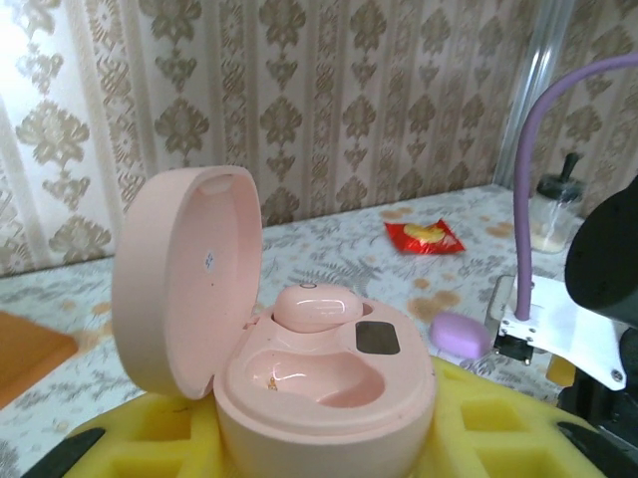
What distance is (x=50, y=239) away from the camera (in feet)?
1.563

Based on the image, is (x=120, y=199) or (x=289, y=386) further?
(x=120, y=199)

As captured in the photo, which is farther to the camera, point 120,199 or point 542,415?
point 120,199

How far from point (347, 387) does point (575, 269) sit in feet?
0.529

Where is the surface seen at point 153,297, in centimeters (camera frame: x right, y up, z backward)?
(-2.2, -0.8, -5.0)

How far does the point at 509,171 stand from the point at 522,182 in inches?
29.85

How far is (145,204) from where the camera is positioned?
0.056m

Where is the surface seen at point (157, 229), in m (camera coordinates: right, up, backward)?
(-0.023, 0.001, -0.053)

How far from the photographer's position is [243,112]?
53.6 cm

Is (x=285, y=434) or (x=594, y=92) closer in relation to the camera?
(x=285, y=434)

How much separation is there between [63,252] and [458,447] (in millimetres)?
558

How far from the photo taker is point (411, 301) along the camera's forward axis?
46.6cm

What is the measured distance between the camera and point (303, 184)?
0.637 metres

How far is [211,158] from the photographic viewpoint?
540 millimetres

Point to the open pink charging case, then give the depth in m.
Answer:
[329, 387], 0.068 m

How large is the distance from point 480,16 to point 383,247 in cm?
45.8

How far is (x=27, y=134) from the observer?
423mm

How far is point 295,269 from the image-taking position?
1.683 feet
